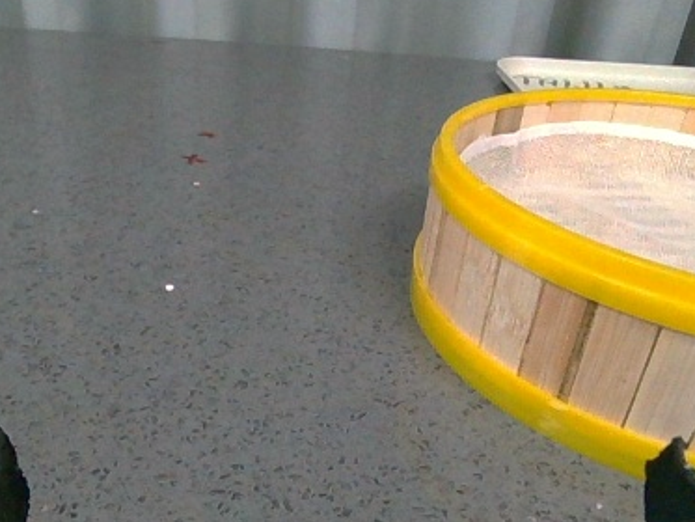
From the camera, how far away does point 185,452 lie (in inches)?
8.81

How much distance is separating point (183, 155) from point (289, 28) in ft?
1.14

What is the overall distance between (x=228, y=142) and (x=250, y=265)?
0.568 ft

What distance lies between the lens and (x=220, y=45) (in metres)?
0.74

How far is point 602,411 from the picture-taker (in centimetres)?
23.7

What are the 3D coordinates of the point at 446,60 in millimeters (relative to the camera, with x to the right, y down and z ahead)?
(93, -192, 754)

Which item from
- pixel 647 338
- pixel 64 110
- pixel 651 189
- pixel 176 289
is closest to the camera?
pixel 647 338

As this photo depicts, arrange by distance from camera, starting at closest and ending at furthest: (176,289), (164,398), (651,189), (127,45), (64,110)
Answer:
(164,398) < (176,289) < (651,189) < (64,110) < (127,45)

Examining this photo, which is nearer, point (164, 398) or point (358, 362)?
point (164, 398)

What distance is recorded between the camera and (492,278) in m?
0.26

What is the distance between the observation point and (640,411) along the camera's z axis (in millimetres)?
230

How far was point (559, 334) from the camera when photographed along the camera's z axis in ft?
0.79

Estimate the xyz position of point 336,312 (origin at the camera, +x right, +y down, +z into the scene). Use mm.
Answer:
(-5, 21, 310)

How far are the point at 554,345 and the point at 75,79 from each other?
19.16 inches

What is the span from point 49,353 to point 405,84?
469 mm

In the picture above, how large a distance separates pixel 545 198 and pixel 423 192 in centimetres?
8.9

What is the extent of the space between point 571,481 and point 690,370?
4.8 centimetres

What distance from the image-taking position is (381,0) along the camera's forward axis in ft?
2.47

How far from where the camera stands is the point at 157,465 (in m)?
0.22

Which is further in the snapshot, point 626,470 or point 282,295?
point 282,295

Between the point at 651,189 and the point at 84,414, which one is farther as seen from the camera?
the point at 651,189

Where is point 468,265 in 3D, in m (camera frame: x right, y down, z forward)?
(0.041, 0.002, 0.265)

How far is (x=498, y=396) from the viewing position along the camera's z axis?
0.853 ft
